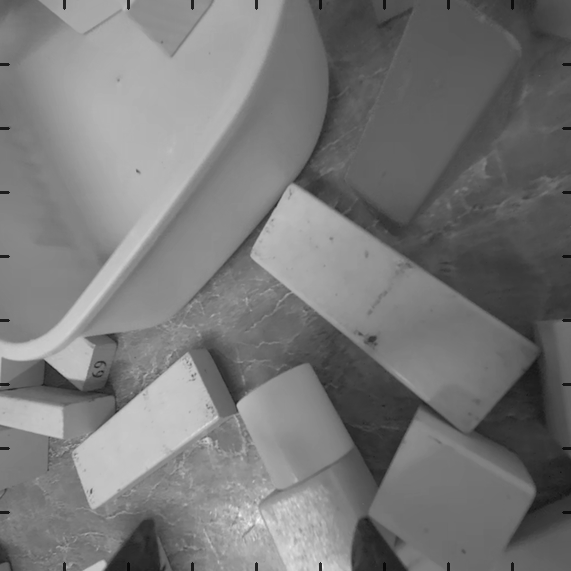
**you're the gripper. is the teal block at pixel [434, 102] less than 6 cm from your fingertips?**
No

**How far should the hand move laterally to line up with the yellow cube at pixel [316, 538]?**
Something like 1.9 cm right.

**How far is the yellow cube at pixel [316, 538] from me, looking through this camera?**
It's roughly 11.5 cm from the lens.

